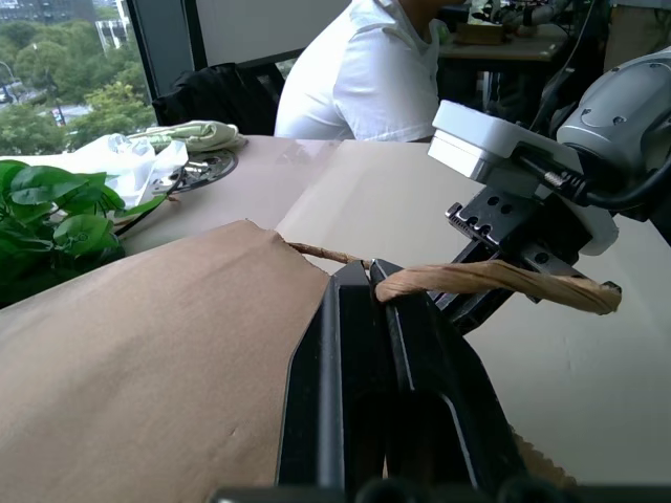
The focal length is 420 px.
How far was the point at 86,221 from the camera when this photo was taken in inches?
13.38

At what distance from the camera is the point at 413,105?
738 millimetres

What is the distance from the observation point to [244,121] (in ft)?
2.614

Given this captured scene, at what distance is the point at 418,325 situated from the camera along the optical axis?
6.6 cm

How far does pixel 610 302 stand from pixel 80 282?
0.206 m

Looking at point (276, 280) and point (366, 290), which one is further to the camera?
point (276, 280)

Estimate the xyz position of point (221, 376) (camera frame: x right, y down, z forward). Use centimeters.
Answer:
(-3.5, 3.8, 12.8)

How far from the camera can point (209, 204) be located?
51.0 centimetres

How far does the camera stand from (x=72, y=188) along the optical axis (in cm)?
34.2

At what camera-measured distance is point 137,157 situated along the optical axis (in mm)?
519

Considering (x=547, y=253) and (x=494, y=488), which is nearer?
(x=494, y=488)

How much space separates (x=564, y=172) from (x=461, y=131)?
0.136ft

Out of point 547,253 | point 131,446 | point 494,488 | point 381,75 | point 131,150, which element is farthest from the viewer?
point 381,75

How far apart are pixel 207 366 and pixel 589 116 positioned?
0.711 ft

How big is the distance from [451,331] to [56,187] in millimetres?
372

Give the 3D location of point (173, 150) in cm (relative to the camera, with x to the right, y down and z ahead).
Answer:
(-21.0, -13.5, 53.6)

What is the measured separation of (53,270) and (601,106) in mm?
393

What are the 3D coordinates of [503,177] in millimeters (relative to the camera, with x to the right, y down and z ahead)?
(69, -31, 168)

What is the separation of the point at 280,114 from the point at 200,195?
32.9cm

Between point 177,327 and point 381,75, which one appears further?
point 381,75

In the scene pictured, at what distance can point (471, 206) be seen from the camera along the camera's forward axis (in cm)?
19.1

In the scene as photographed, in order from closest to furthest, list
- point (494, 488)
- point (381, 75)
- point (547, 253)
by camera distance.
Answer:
point (494, 488)
point (547, 253)
point (381, 75)

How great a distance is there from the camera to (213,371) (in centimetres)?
13.0
